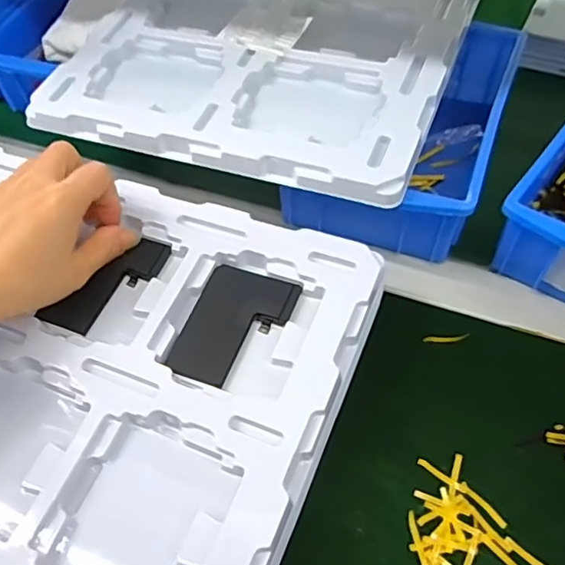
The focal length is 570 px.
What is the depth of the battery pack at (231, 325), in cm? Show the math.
Endpoints: (262, 275), (202, 383)
True size ≈ 7.5 cm
Size in the image = √((262 − 202)² + (383 − 275)²) = 124 px
Depth = focal length × true size ÷ size in the image = 570 × 7.5 ÷ 124 = 34.5 cm
